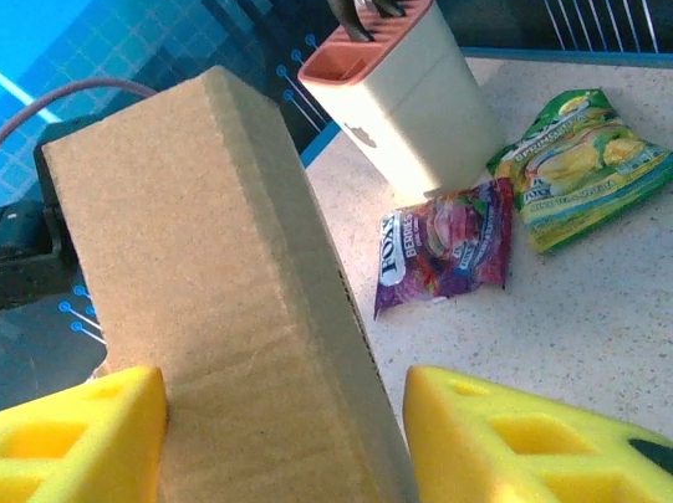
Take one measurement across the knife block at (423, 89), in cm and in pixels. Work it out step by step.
Actual size ≈ 14.7 cm
Edge pixels: (357, 146), (463, 57)
Size in pixels = √((463 − 357)² + (146 − 57)²) = 138 px
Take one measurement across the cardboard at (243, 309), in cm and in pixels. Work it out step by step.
Actual size ≈ 5.9 cm
Edge pixels: (107, 359), (342, 274)
Size in pixels = √((342 − 107)² + (359 − 274)²) = 250 px
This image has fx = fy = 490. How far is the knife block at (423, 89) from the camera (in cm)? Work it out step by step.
Depth = focal length × actual size ÷ size in pixels = 490 × 14.7 ÷ 138 = 52.2 cm
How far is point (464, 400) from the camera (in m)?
0.074
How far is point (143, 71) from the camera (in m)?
0.739
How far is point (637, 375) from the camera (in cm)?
34.2
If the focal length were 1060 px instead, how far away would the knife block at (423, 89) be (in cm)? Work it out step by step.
Depth = focal length × actual size ÷ size in pixels = 1060 × 14.7 ÷ 138 = 112.9 cm
